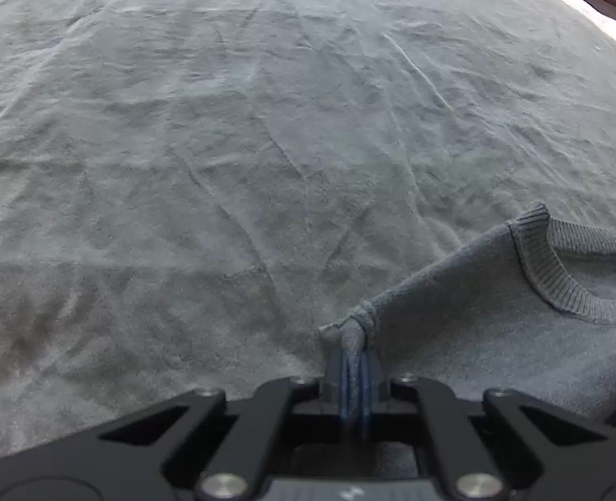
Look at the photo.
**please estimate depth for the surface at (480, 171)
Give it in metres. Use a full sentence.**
The surface at (480, 171) is at a depth of 0.244m.

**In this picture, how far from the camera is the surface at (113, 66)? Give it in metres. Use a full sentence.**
The range from the camera to the surface at (113, 66) is 0.251m.

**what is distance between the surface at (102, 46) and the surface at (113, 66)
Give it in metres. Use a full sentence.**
The estimated distance from the surface at (113, 66) to the surface at (102, 46) is 0.031m.

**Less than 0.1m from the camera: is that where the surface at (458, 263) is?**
No

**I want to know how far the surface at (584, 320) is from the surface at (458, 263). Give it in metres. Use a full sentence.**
Going straight from the surface at (584, 320) to the surface at (458, 263) covers 0.074m.

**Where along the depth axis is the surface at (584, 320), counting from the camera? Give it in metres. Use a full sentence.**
From the viewpoint of this photo, the surface at (584, 320) is 0.180m away.

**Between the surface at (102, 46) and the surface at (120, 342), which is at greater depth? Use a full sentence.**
Between the surface at (102, 46) and the surface at (120, 342), the one lying at greater depth is the surface at (102, 46).

